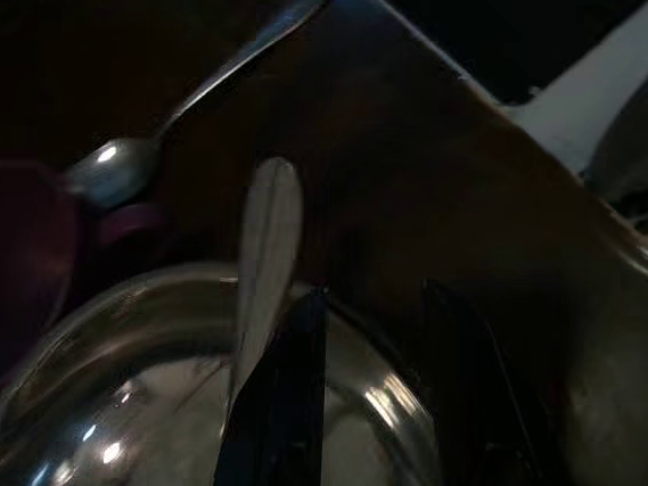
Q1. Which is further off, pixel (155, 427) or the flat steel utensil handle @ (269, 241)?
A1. Pixel (155, 427).

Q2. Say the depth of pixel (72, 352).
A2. ~16.6 cm.

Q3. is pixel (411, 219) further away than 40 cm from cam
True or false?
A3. False.

